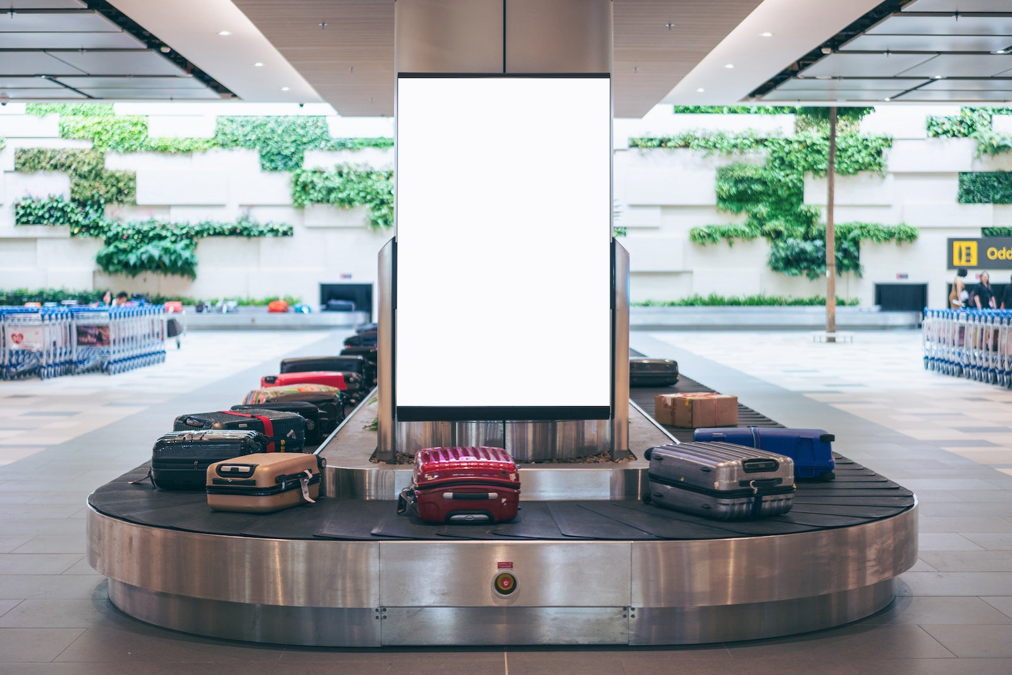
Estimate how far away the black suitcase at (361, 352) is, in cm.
1062.5
